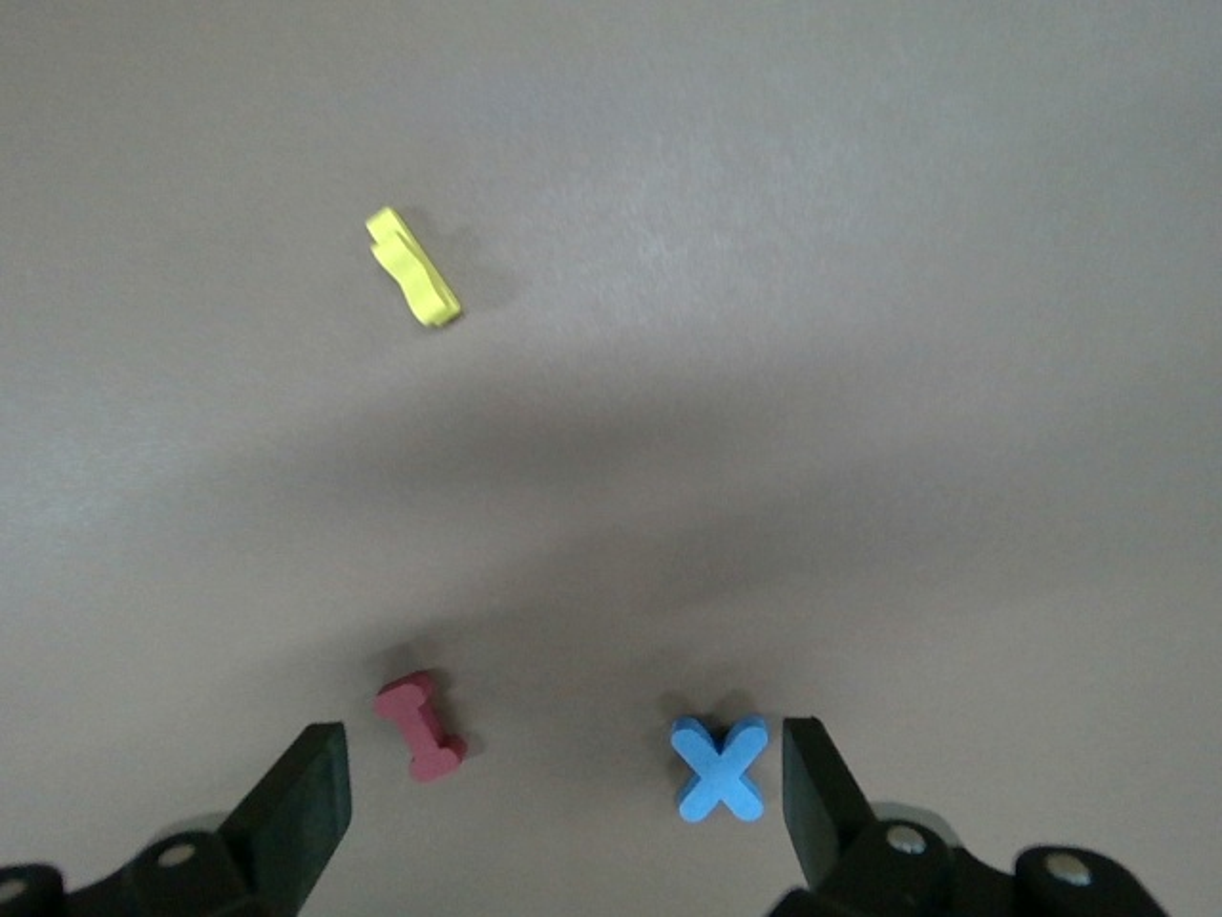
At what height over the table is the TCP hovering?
5.9 centimetres
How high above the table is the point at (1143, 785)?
0.0 centimetres
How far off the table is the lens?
21.0 centimetres
